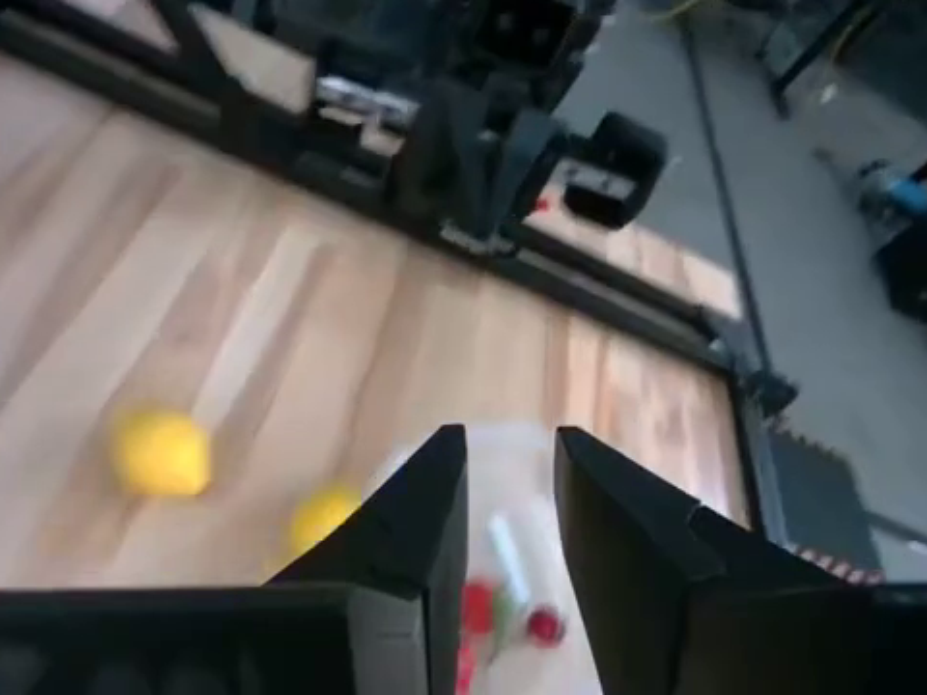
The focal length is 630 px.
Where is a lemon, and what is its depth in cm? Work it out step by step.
Location: (163, 446)
Edges: (161, 410), (161, 495)
Size in the image = 495 - 410 = 85 px
Actual size ≈ 4.5 cm
Depth = focal length * actual size / size in the image = 630 * 4.5 / 85 = 33.4 cm
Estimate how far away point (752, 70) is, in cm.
419.6
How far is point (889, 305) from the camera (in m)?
3.069
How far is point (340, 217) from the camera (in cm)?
53.1
